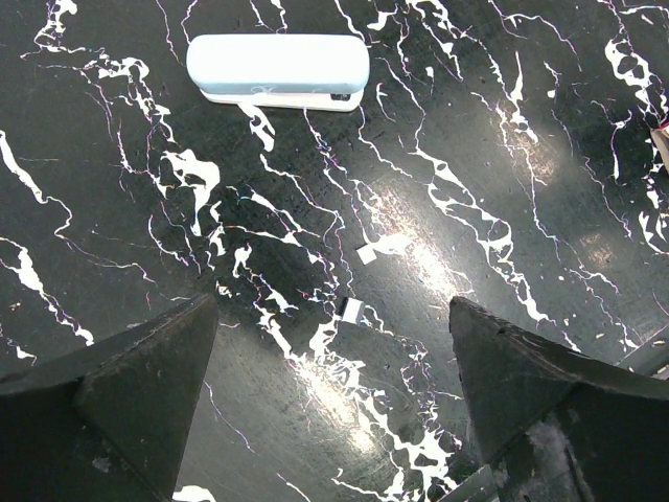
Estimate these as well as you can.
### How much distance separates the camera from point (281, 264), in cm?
27.7 cm

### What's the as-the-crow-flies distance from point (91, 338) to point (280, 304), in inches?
5.0 in

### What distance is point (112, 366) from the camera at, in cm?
8.2 cm

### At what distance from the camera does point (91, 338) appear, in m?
0.268 m

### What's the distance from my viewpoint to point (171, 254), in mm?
270 mm

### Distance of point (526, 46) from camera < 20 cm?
no

